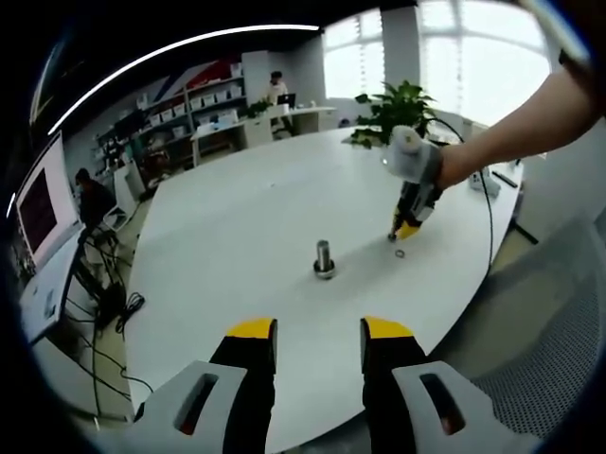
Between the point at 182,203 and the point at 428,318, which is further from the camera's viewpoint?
the point at 182,203

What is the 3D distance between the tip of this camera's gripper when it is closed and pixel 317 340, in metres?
0.151

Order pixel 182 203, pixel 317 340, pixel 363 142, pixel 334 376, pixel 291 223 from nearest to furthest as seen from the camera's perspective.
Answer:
pixel 334 376 < pixel 317 340 < pixel 291 223 < pixel 182 203 < pixel 363 142

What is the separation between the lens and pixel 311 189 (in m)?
0.566

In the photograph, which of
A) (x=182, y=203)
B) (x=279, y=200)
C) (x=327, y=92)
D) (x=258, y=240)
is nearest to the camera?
(x=258, y=240)

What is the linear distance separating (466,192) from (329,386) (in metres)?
0.673

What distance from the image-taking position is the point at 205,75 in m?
3.301

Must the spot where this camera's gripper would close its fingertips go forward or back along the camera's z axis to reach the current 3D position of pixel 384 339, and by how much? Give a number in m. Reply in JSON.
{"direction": "back", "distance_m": 0.045}

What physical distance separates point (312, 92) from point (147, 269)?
4.973 metres

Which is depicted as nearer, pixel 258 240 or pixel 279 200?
pixel 258 240

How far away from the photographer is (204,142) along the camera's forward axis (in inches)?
151.83

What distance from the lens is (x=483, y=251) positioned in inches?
12.84

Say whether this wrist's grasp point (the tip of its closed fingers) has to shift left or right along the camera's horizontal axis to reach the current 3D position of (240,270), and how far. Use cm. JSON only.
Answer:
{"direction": "left", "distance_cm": 13.7}

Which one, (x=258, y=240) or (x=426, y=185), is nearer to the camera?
(x=426, y=185)

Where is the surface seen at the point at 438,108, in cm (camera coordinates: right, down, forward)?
(154.9, -155.1, 181.6)

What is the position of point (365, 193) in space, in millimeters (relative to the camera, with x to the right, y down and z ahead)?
(135, -104, 533)

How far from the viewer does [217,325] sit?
0.259 m

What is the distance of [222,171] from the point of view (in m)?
0.782

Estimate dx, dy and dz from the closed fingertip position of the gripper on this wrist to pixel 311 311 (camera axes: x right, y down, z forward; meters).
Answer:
(-0.003, 0.067, 0.153)

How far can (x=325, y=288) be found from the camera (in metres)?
0.309

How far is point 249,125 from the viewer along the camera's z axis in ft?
8.254

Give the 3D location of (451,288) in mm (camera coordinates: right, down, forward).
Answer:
(230, 98, 275)

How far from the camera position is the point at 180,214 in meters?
0.535

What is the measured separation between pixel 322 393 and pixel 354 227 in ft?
1.055

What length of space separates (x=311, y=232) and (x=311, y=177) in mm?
276

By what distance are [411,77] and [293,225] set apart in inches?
109.95

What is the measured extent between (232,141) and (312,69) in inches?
100.60
